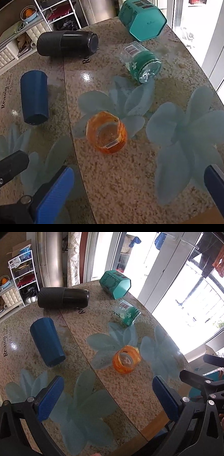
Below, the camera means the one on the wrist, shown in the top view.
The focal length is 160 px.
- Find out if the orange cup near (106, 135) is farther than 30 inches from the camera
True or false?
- false
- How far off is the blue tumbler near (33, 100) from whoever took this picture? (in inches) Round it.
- 13 inches
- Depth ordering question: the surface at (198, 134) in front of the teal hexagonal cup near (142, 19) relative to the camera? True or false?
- true
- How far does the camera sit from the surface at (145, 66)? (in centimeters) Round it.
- 28 centimeters
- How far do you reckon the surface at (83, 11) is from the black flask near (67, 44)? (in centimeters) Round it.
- 146 centimeters
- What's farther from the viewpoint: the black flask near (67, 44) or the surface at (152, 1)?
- the surface at (152, 1)
